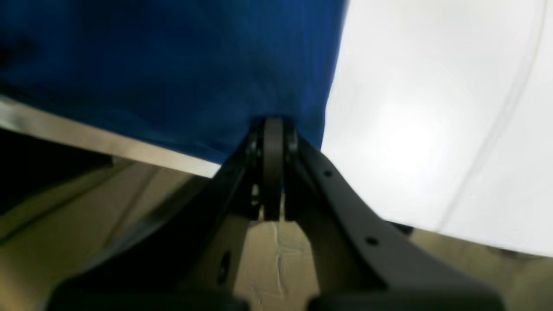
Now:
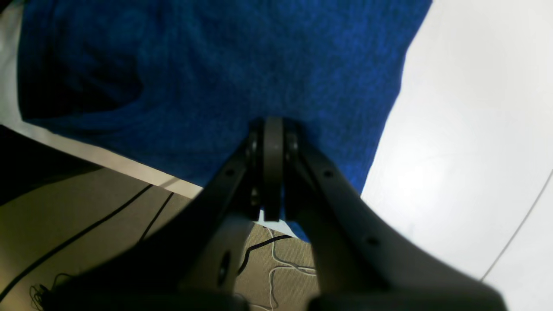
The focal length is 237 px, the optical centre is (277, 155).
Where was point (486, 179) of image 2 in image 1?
[449, 86]
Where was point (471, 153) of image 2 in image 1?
[428, 57]
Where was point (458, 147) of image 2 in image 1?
[413, 52]
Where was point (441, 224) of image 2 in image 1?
[406, 148]
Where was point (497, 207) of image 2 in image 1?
[465, 118]
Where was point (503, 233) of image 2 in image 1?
[476, 148]
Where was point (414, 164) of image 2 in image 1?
[367, 80]
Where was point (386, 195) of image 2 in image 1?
[342, 123]
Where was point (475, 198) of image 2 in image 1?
[439, 112]
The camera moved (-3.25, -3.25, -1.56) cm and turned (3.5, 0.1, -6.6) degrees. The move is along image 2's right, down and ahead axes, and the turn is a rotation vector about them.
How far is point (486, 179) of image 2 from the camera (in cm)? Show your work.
Match in image 1: (449, 86)
Lens distortion: small
Without the rotation = (449, 86) rotated by (-3.5, -0.1, 6.6) degrees = (452, 121)
Shift in y = 121 − 179 = -58 px
Pixels from centre = 121 − 155 = -34 px
Depth = (focal length × move down − pixels from centre × move ahead) / shift = (237 × (-3.25) − (-34) × (-1.56)) / (-58) = (-770.25 − 53.04) / (-58) = -823.29 / (-58) = 14.2 cm
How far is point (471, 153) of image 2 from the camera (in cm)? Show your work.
Match in image 1: (428, 57)
Lens distortion: small
Without the rotation = (428, 57) rotated by (-3.5, -0.1, 6.6) degrees = (434, 91)
Shift in y = 91 − 153 = -62 px
Pixels from centre = 91 − 155 = -64 px
Depth = (focal length × move down − pixels from centre × move ahead) / shift = (237 × (-3.25) − (-64) × (-1.56)) / (-62) = (-770.25 − 99.84) / (-62) = -870.09 / (-62) = 14.0 cm
